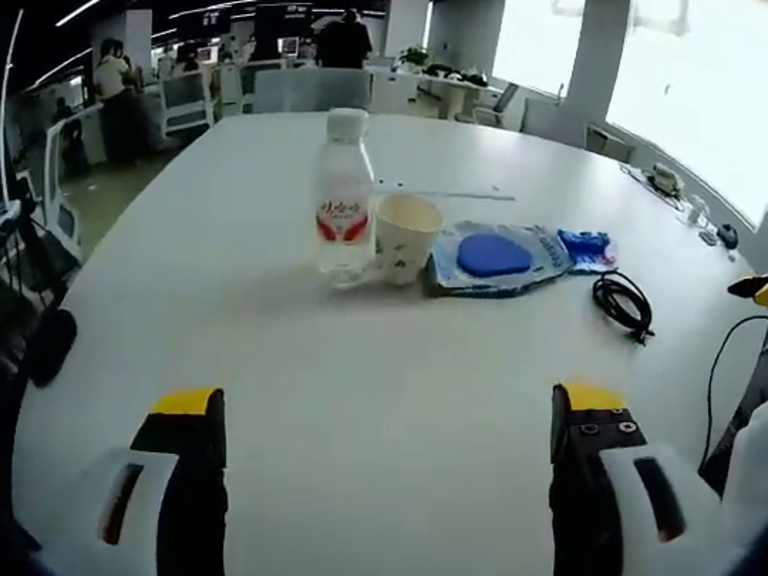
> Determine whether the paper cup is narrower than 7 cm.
yes
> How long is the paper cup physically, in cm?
about 9.9 cm
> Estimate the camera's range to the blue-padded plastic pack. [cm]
about 36.2 cm
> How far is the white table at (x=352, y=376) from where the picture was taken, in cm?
about 23.7 cm
